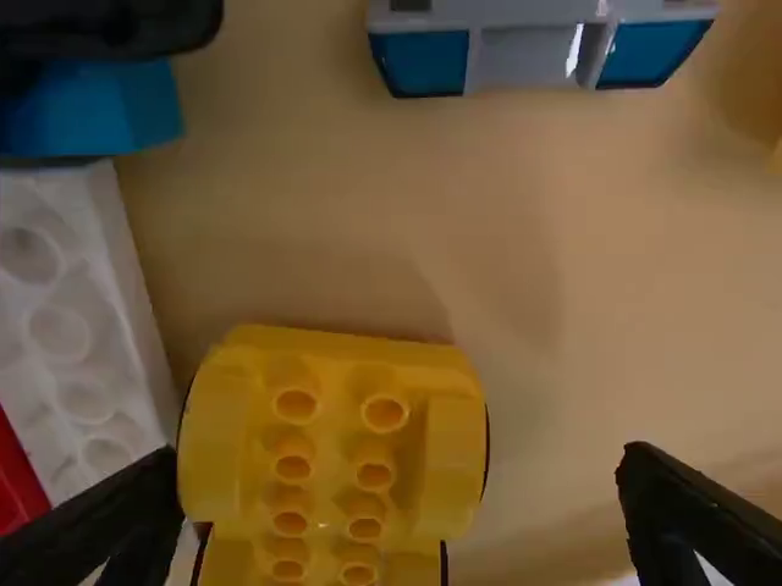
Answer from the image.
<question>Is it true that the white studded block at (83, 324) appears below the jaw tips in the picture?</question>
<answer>No.</answer>
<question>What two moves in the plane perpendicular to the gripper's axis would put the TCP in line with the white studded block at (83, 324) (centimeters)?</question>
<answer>Left: 6.3 cm / up: 2.7 cm.</answer>
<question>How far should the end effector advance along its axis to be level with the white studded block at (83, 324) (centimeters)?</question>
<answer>Roughly 1.2 cm.</answer>
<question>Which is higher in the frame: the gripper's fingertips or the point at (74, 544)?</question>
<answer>The gripper's fingertips.</answer>
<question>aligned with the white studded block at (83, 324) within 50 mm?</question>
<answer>no</answer>
